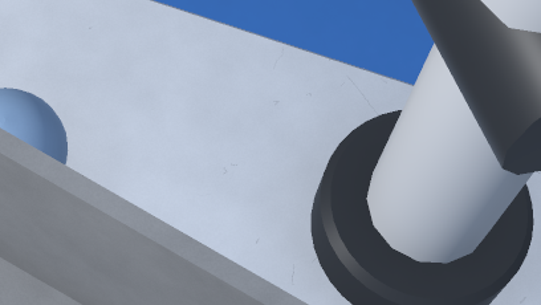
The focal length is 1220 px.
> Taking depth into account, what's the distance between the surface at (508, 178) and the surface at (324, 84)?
17.0 cm
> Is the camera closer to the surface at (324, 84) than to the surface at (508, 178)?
nope
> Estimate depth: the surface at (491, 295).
53.1 cm
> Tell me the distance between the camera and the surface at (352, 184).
54.2 cm
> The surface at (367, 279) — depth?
52.6 cm
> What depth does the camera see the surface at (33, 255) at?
51.4 cm
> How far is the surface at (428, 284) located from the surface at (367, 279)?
2.7 cm
